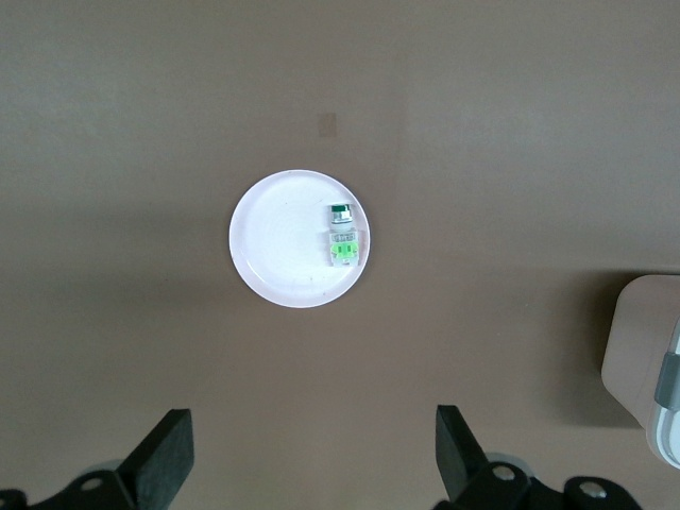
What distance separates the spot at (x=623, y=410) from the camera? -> 636 mm
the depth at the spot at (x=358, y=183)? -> 544 mm
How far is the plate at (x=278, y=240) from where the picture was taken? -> 555 mm
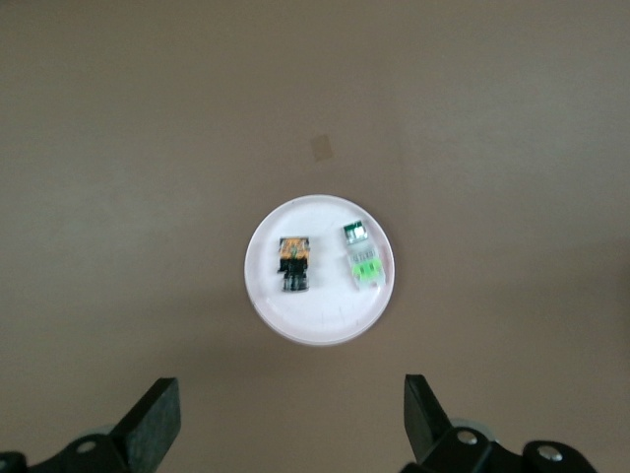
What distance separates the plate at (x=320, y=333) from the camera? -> 489 mm
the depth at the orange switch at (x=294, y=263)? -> 464 mm
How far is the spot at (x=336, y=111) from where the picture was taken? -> 471 mm
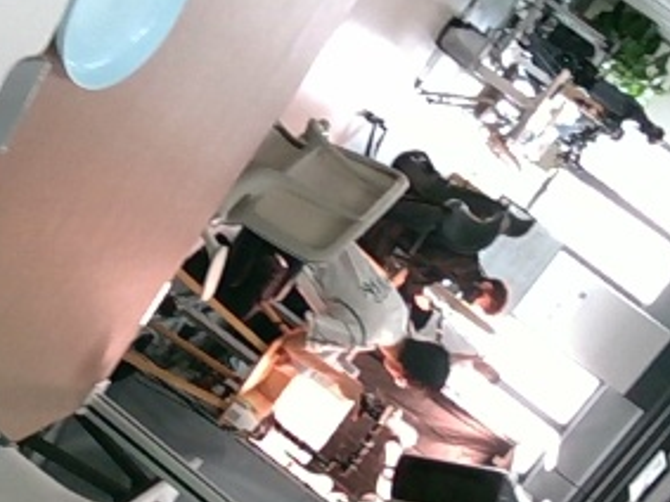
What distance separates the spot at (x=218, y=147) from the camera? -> 1401 mm
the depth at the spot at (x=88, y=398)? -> 1627 mm
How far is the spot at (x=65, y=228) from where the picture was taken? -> 1116 mm
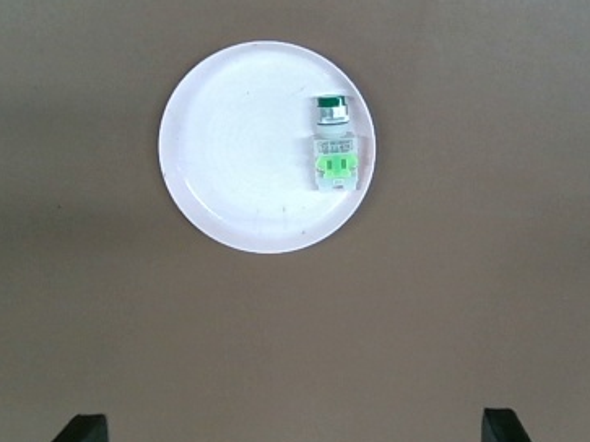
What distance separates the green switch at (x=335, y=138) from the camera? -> 527 mm
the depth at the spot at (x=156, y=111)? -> 547 mm
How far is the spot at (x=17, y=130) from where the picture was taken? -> 553 mm
